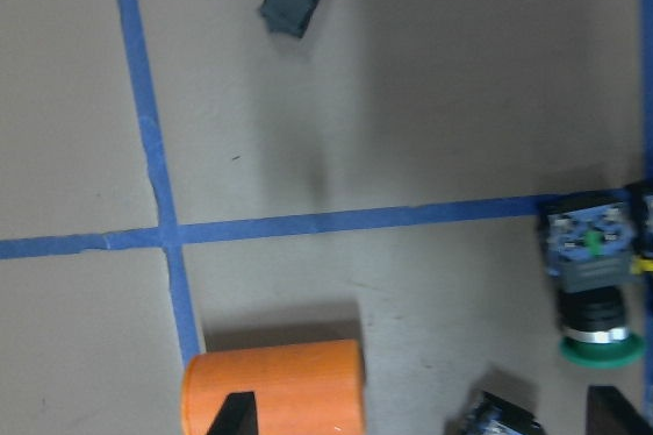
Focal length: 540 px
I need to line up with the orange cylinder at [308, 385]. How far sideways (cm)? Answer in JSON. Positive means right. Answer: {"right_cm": -4.3}
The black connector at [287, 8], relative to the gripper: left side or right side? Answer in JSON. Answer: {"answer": "left"}
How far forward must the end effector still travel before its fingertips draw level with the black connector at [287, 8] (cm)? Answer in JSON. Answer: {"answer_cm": 9.0}
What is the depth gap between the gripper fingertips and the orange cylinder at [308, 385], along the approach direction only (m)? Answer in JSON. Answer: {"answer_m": 0.081}
